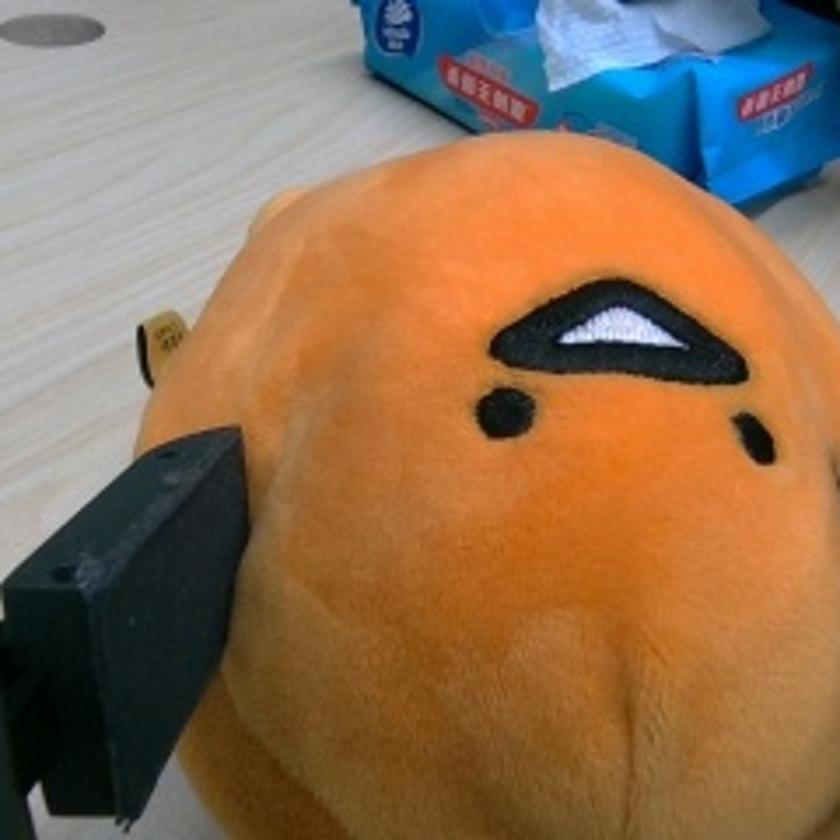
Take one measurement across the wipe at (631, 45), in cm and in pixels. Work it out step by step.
Actual size ≈ 7.7 cm
Endpoints: (540, 45), (743, 45)
Apparent size = 743 − 540 = 203 px
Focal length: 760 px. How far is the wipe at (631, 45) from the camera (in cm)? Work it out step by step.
Distance = focal length × actual size ÷ apparent size = 760 × 7.7 ÷ 203 = 28.8 cm
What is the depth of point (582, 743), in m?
0.07
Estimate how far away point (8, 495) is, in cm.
18.0
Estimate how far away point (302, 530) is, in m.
0.08
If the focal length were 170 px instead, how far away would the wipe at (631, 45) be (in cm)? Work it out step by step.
Distance = focal length × actual size ÷ apparent size = 170 × 7.7 ÷ 203 = 6.4 cm
